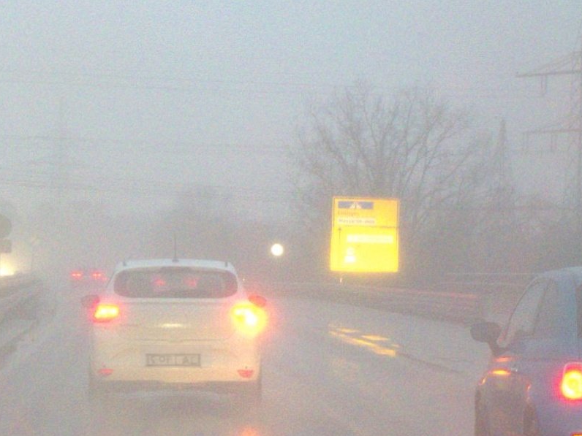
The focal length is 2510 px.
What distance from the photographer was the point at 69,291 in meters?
23.4

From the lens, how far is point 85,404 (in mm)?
23269

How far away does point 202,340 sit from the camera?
76.8 ft

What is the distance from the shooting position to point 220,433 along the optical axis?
921 inches

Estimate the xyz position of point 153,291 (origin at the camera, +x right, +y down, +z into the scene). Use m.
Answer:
(-1.29, 0.68, 23.46)

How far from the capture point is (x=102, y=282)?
23341 millimetres

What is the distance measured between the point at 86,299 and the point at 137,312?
1.62 ft

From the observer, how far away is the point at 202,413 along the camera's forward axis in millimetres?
23372

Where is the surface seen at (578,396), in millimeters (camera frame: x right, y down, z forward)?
(1577, 971, 13803)

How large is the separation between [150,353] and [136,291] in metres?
0.60

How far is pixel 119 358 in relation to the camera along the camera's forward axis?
23.4m

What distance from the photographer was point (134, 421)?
23349 mm

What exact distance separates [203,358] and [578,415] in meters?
9.80

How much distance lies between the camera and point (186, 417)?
23.4 m

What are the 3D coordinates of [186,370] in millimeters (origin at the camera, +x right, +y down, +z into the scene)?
(-978, 1418, 23332)

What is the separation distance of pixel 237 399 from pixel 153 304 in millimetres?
1188
